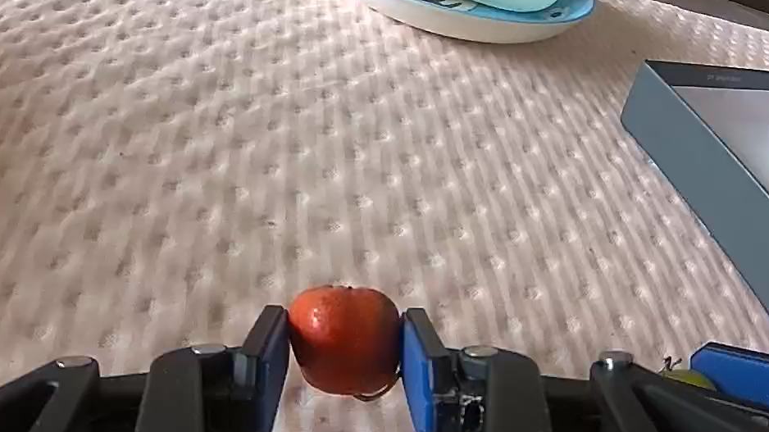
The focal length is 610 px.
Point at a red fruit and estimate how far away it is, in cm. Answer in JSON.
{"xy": [344, 329], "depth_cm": 14.3}
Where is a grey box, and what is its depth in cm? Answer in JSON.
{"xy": [704, 152], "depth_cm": 26.9}
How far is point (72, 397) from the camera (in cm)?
8.5
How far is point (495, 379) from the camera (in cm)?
9.8
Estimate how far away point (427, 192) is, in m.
0.26
